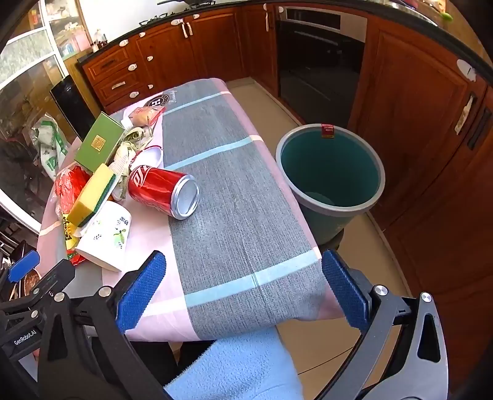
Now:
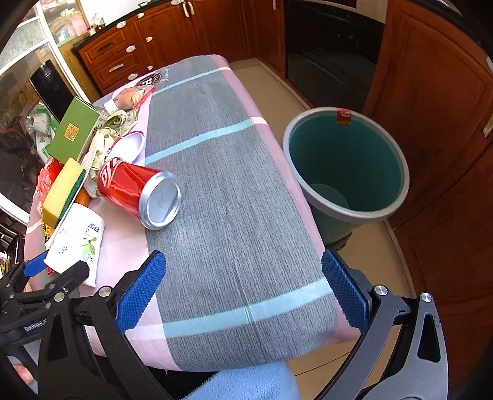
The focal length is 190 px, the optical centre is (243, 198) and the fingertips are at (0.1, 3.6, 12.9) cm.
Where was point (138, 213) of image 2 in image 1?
[170, 206]
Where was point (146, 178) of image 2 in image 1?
[175, 180]
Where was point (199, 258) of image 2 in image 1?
[214, 240]
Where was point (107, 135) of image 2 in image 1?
[129, 148]
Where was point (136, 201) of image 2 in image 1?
[168, 196]
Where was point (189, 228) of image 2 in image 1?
[206, 219]
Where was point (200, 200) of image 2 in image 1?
[214, 198]
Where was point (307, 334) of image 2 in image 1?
[301, 294]
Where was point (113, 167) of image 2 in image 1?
[145, 172]
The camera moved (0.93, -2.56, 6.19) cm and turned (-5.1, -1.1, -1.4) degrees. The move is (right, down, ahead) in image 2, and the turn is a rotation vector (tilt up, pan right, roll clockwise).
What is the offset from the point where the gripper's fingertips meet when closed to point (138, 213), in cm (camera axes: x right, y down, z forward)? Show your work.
Same point in image 1: (170, 206)
Lens distortion: too large to triangulate
Depth by eye ≈ 14.0 cm
Right of the camera ≈ -8.7 cm
Down from the camera ≈ 1.3 cm
From the fingertips = (right, down, depth) − fingertips = (-8.7, 1.3, 14.0) − (0.1, 3.6, 12.9) = (-8.8, -2.3, 1.1) cm
Between the fingers? no
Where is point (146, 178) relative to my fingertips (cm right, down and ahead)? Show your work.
Same point in image 1: (175, 180)
Lens distortion: too large to triangulate
Depth by eye ≈ 14.4 cm
Right of the camera ≈ -8.2 cm
Down from the camera ≈ -1.6 cm
From the fingertips = (right, down, depth) − fingertips = (-8.2, -1.6, 14.4) − (0.1, 3.6, 12.9) = (-8.3, -5.2, 1.5) cm
Between the fingers? no
